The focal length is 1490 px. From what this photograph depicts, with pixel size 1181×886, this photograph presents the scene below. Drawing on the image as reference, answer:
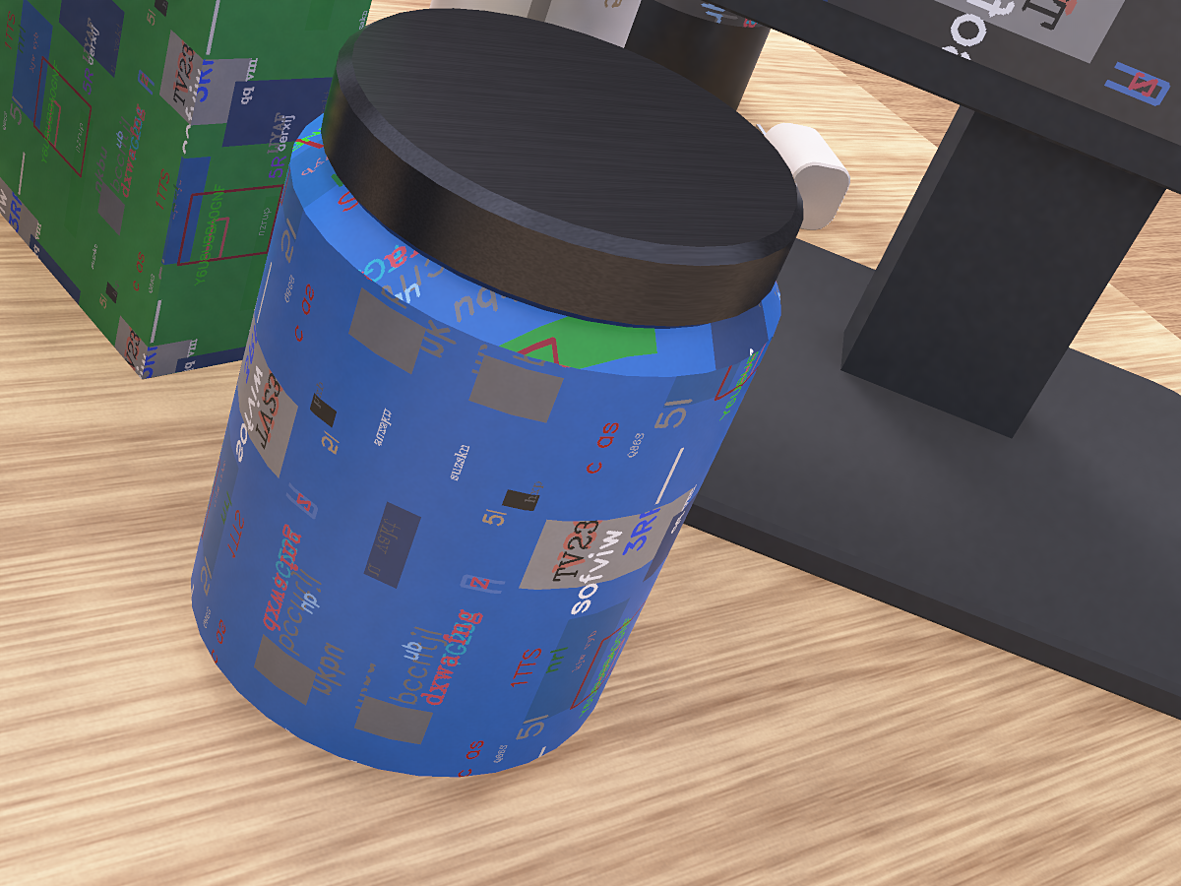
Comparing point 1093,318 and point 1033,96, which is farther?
point 1093,318

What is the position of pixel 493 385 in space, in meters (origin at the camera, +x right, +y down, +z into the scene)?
(-0.014, -0.009, 0.223)

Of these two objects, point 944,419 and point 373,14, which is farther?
point 373,14

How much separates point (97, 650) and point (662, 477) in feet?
0.376

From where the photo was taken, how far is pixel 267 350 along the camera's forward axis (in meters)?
0.248

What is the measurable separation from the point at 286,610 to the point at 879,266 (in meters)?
0.247

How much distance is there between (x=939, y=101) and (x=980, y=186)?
2.764 m

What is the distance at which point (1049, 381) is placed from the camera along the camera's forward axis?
1.582 feet

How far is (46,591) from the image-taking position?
0.287 meters

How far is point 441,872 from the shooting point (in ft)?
0.872

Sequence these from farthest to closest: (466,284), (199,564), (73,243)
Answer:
1. (73,243)
2. (199,564)
3. (466,284)

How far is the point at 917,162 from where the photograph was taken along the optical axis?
63.1 cm

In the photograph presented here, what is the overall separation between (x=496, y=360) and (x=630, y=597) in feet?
0.217

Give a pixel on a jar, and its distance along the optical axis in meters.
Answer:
(481, 386), 0.223 meters

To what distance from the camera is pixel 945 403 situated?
44.1 centimetres

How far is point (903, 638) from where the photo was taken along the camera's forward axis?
0.365 m

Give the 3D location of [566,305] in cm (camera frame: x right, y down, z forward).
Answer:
(-0.4, -2.0, 21.9)

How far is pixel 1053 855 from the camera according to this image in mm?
321
